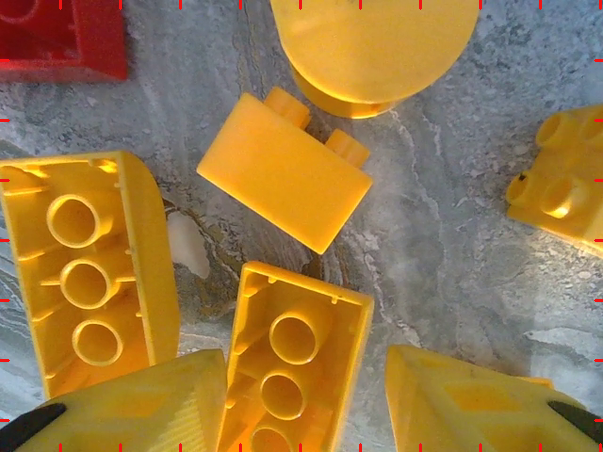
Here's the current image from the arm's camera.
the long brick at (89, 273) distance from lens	9 centimeters
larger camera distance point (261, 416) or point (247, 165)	point (261, 416)
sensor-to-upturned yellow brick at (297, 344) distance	10 centimeters
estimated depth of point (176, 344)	10 centimeters
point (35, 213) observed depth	9 centimeters
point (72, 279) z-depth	9 centimeters
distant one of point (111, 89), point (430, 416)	point (111, 89)
